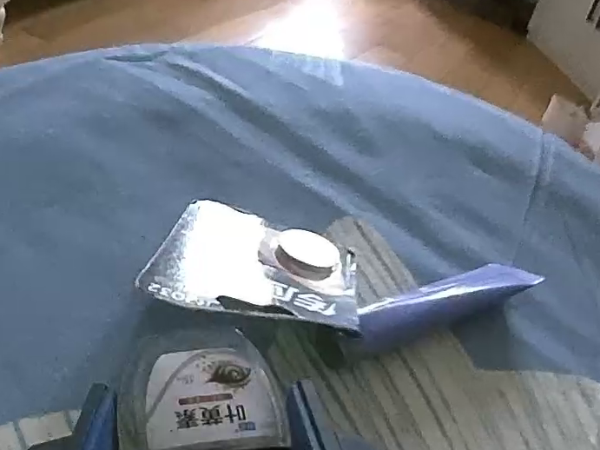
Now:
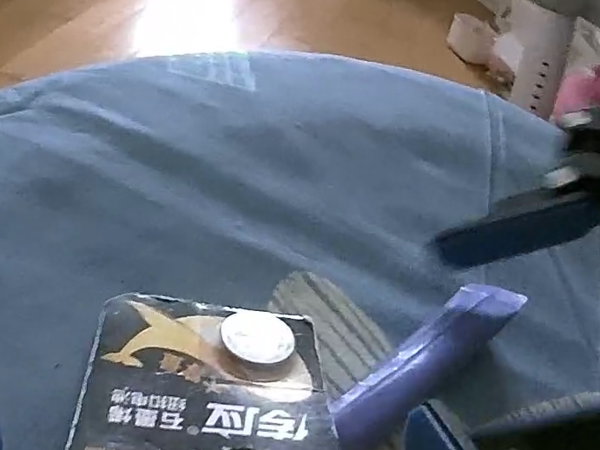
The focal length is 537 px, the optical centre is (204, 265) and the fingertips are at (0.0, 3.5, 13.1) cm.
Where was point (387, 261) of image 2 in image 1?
[428, 228]
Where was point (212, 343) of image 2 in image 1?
[271, 245]
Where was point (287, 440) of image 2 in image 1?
[317, 312]
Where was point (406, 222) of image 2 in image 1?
[450, 206]
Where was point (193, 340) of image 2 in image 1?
[256, 238]
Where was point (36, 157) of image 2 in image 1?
[154, 94]
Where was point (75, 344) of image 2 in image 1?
[160, 224]
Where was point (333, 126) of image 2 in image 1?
[402, 123]
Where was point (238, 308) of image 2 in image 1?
[297, 228]
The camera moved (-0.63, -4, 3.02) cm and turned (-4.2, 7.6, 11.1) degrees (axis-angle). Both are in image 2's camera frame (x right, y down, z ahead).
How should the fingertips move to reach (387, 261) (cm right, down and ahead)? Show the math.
Match in image 1: (428, 228)
Lens distortion: significant, but it mostly cancels in the depth
Without the rotation = (428, 228) rotated by (4.2, -7.6, -11.1) degrees = (336, 156)
Shift in y = 156 - 261 = -105 px
Pixels from centre = 156 - 265 = -109 px
Depth = (focal length × move down - pixels from centre × move ahead) / shift = (537 × (-4) - (-109) × 3.02) / (-105) = (-2148 - (-329.18)) / (-105) = -1818.82 / (-105) = 17.3 cm
Right of the camera ≈ 6.2 cm
Down from the camera ≈ -0.1 cm
From the fingertips = (right, down, depth) - fingertips = (6.2, -0.1, 17.3) - (0.0, 3.5, 13.1) = (6.2, -3.6, 4.2) cm
Is that point where the fingertips would close? no
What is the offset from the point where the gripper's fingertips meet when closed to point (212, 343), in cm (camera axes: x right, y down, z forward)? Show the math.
Match in image 1: (271, 245)
Lens distortion: small
Without the rotation = (271, 245) rotated by (4.2, -7.6, -11.1) degrees = (191, 200)
Shift in y = 200 - 343 = -143 px
Pixels from centre = 200 - 265 = -65 px
Depth = (focal length × move down - pixels from centre × move ahead) / shift = (537 × (-4) - (-65) × 3.02) / (-143) = (-2148 - (-196.3)) / (-143) = -1951.7 / (-143) = 13.6 cm
Right of the camera = (x - centre x) × depth / focal length = (212 - 204) × 13.6 / 537 = 0.2 cm
Down from the camera = (y - centre y) × depth / focal length = (343 - 265) × 13.6 / 537 = 2.0 cm
From the fingertips = (right, down, depth) - fingertips = (0.2, 2.0, 13.6) - (0.0, 3.5, 13.1) = (0.2, -1.5, 0.5) cm
Is that point where the fingertips would close? maybe
